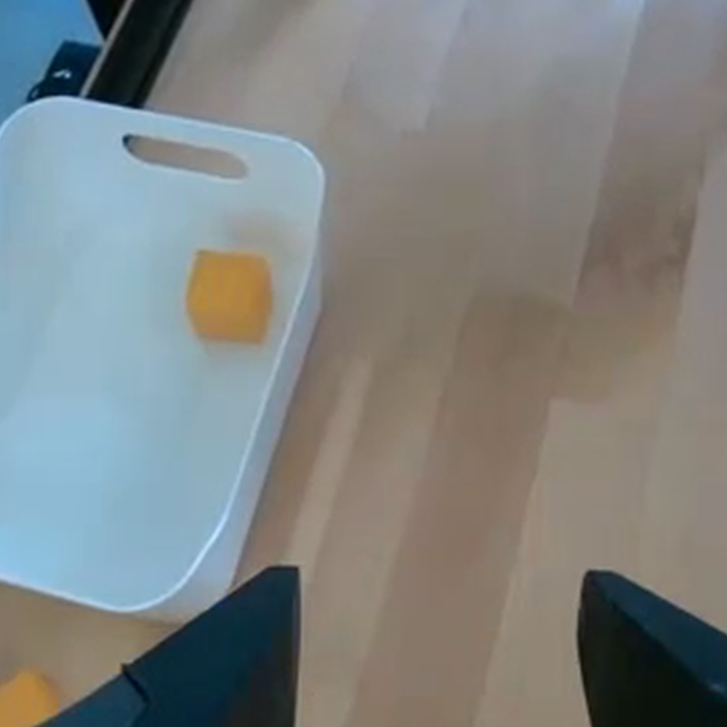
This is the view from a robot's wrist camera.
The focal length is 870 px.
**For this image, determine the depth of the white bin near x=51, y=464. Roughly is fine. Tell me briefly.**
The camera is 0.40 m from the white bin near x=51, y=464.

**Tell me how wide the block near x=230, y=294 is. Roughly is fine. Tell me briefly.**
About 0.04 m.

